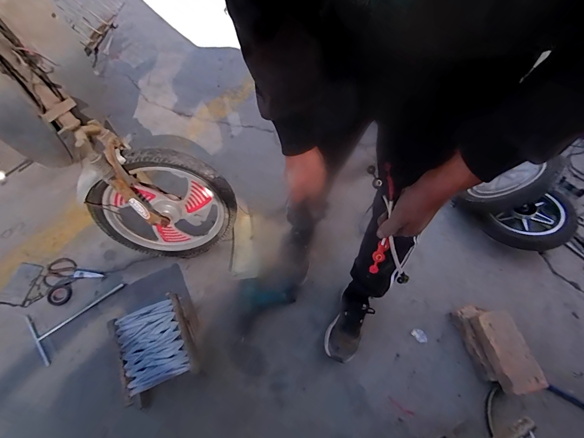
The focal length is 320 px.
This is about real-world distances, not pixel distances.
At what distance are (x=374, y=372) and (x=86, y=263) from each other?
107.0 cm

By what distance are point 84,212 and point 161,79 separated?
0.782 metres

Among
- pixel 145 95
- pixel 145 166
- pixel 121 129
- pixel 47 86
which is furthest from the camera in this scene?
pixel 145 95

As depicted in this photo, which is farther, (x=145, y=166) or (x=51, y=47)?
(x=145, y=166)

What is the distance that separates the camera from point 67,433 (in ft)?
2.987

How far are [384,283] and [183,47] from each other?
158.0 centimetres

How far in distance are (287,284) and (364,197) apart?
17.66 inches

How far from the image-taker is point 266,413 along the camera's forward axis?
3.296 ft

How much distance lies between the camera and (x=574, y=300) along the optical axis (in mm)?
1137

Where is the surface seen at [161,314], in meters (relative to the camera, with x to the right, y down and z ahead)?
(-0.384, 0.282, 0.932)

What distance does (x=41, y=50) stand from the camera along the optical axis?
0.684 meters

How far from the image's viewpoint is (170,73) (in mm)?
1605

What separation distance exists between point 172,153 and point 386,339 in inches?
35.54

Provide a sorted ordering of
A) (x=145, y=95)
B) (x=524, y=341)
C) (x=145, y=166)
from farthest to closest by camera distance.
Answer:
(x=145, y=95)
(x=524, y=341)
(x=145, y=166)

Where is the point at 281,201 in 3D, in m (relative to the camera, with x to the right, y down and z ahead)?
(-0.043, -0.071, 1.282)

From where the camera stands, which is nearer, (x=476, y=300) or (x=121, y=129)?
(x=476, y=300)

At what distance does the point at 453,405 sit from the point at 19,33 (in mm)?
1442

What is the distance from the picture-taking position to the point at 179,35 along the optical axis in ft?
5.618

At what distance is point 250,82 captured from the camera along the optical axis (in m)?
1.521

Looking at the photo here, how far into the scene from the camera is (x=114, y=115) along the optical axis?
1404 mm

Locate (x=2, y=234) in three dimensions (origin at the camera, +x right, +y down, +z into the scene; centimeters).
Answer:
(-106.6, 5.7, 116.1)

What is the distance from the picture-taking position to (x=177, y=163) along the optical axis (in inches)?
34.70

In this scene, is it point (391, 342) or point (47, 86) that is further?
point (391, 342)
